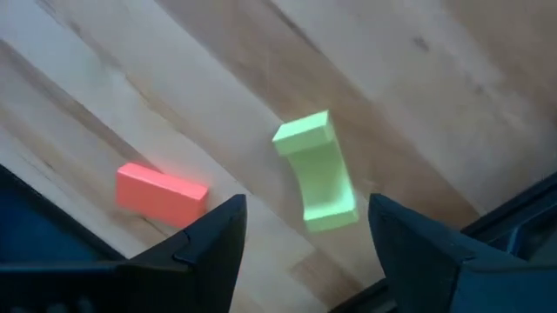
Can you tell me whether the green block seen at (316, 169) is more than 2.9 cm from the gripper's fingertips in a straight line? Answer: yes
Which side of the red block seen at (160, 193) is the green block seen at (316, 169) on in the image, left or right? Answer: right
